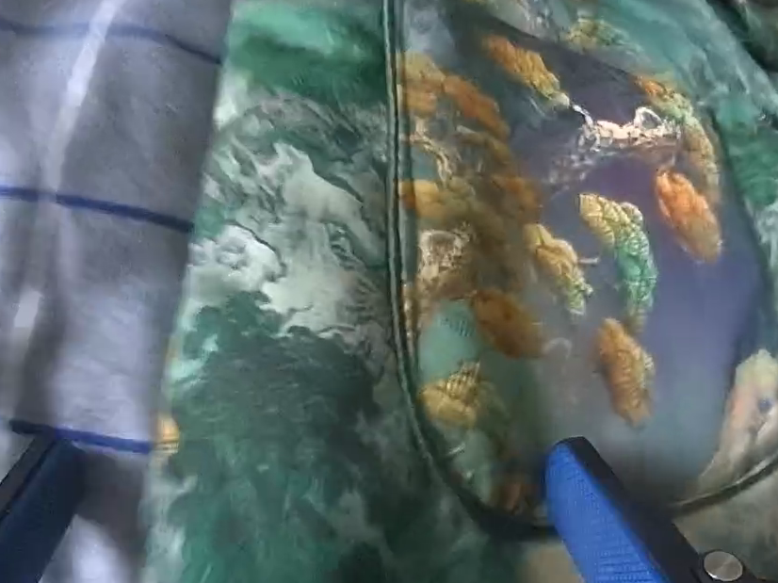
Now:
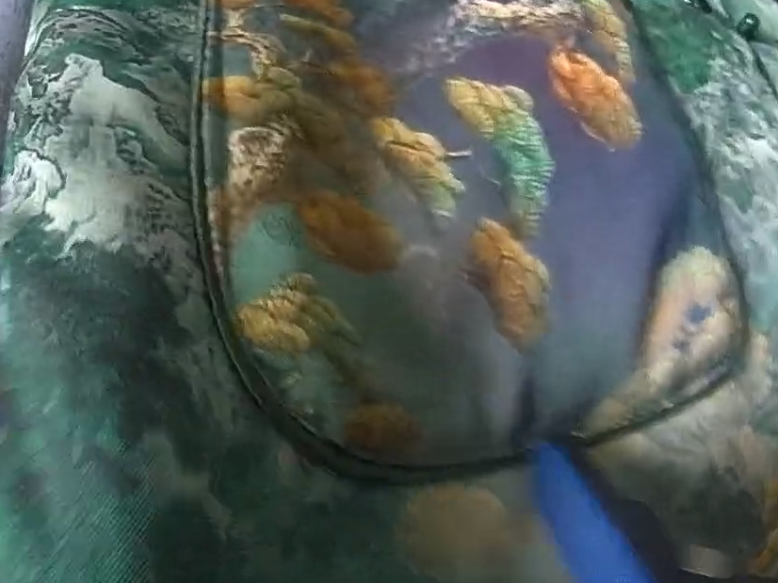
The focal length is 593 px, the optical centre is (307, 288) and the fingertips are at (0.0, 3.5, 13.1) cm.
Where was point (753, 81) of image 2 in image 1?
out of view
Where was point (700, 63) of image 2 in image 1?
[770, 181]
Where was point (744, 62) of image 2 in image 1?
out of view
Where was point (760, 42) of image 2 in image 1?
out of view
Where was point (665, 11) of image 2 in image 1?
[744, 130]
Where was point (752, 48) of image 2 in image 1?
out of view
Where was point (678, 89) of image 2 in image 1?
[751, 207]
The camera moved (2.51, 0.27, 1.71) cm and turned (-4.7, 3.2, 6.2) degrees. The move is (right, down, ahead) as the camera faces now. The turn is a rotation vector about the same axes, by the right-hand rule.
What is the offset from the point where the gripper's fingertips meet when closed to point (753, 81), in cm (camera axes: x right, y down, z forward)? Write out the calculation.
In image 1: out of view, so can't triangulate
Depth ≈ 16.0 cm
Right of the camera ≈ 16.3 cm
Down from the camera ≈ -7.5 cm
From the fingertips = (right, down, depth) - fingertips = (16.3, -7.5, 16.0) - (0.0, 3.5, 13.1) = (16.3, -11.0, 2.9) cm
Between the fingers? no
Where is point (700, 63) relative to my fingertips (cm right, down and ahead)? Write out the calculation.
In image 1: (770, 181)
Lens distortion: too large to triangulate
Depth ≈ 14.7 cm
Right of the camera ≈ 12.4 cm
Down from the camera ≈ -7.1 cm
From the fingertips = (right, down, depth) - fingertips = (12.4, -7.1, 14.7) - (0.0, 3.5, 13.1) = (12.4, -10.6, 1.6) cm
Between the fingers? no
